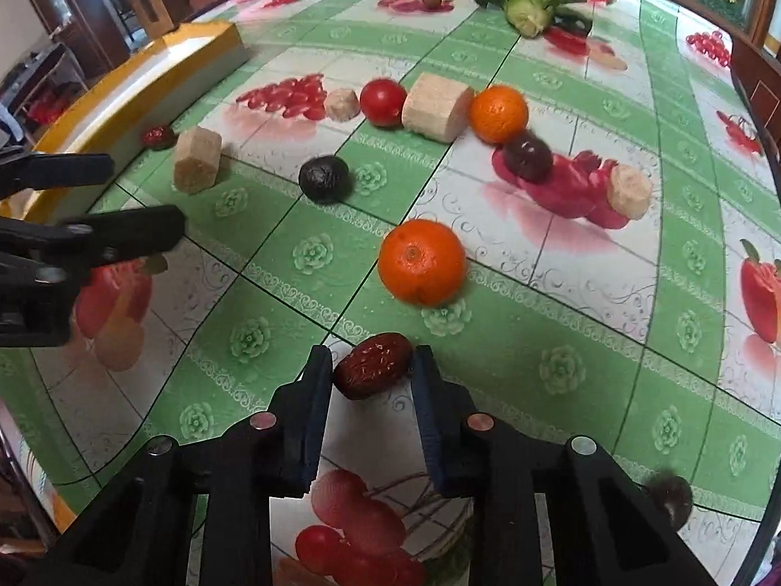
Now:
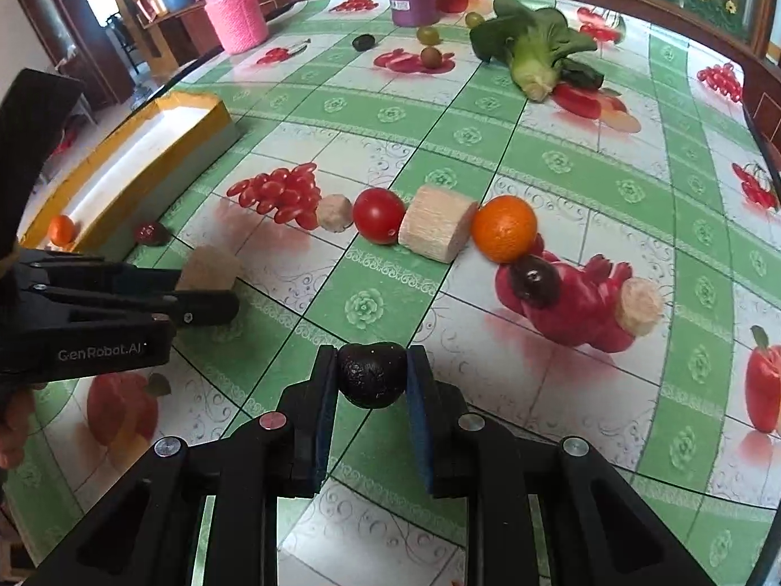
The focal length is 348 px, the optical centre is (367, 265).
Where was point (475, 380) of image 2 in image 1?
[477, 239]
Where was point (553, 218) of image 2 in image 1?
[544, 119]
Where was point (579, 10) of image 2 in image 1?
out of view
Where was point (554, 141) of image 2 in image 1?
[544, 66]
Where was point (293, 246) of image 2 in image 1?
[301, 135]
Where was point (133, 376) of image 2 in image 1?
[129, 263]
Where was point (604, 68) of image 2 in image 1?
[595, 20]
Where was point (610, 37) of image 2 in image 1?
out of view
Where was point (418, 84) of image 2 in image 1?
[419, 20]
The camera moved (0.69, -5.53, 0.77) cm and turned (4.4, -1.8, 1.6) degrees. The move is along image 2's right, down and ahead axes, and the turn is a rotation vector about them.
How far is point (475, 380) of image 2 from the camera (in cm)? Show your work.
Match in image 1: (477, 239)
Lens distortion: too large to triangulate
Estimated depth ~ 14.9 cm
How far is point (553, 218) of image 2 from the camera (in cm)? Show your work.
Match in image 1: (544, 119)
Lens distortion: too large to triangulate
Estimated depth ~ 18.6 cm
